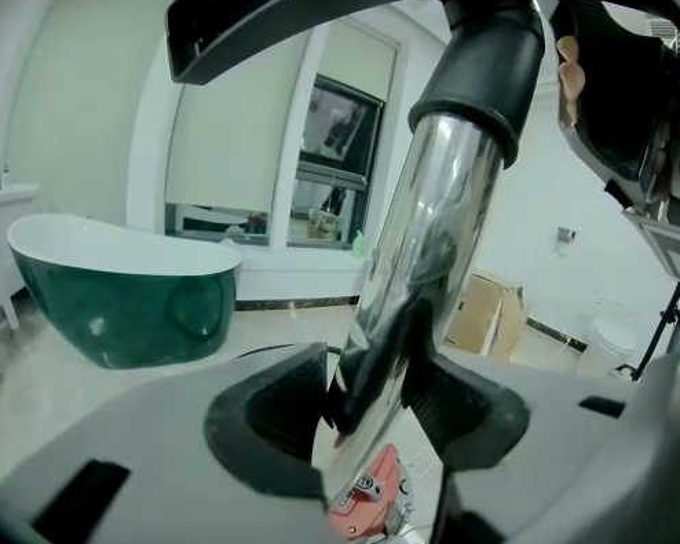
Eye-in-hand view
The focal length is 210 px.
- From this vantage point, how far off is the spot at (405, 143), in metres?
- roughly 1.510 m
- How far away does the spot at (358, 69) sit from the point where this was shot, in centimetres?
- roughly 127.4 cm
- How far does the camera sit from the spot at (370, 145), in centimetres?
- roughly 166.5 cm
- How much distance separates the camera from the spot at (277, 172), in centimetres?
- roughly 136.7 cm
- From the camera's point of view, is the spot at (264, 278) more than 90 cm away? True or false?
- true
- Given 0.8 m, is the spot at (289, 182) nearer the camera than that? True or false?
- false
